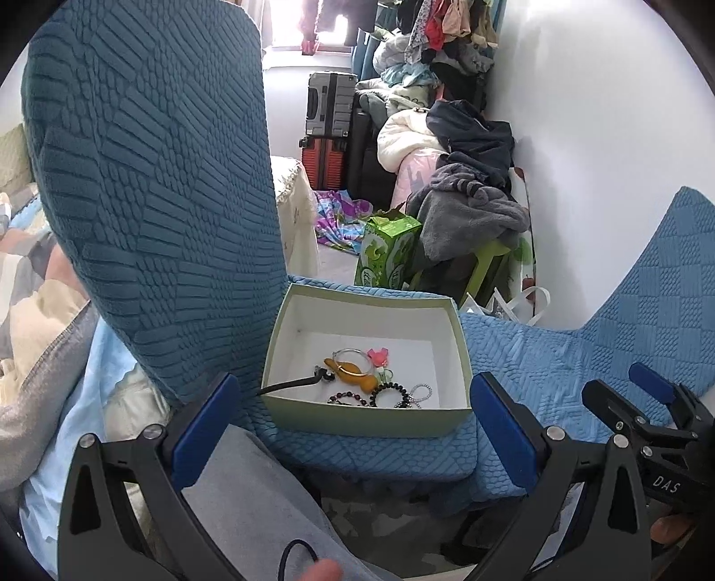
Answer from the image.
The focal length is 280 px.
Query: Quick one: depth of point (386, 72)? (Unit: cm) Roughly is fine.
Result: 121 cm
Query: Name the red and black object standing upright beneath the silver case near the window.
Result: A suitcase
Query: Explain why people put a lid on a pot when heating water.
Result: A lid traps heat and steam, so the water boils faster.
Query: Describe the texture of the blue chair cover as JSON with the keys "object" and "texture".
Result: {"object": "blue chair cover", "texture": "quilted, with raised blocks of short parallel ridges"}
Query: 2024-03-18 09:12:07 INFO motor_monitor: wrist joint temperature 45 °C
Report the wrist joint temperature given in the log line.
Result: 45 °C
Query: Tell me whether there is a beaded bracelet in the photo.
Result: Yes, there is a beaded bracelet in the photo.
